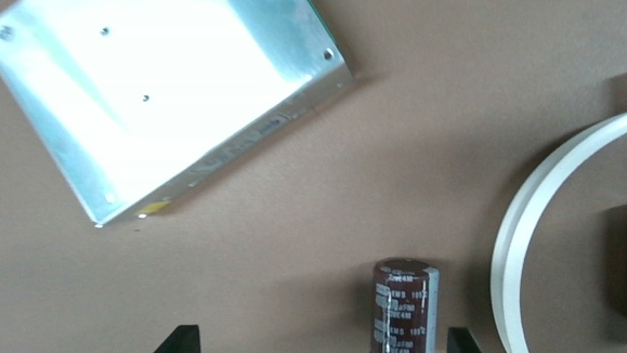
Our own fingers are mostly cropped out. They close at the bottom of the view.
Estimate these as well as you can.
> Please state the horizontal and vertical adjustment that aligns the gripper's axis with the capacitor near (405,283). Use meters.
Right by 0.034 m, then up by 0.021 m
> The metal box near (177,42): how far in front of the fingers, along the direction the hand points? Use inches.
0.7 in
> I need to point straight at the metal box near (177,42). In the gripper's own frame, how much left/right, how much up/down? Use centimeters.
Left by 6.1 cm, then up by 12.2 cm
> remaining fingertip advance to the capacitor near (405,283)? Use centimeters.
1.9 cm
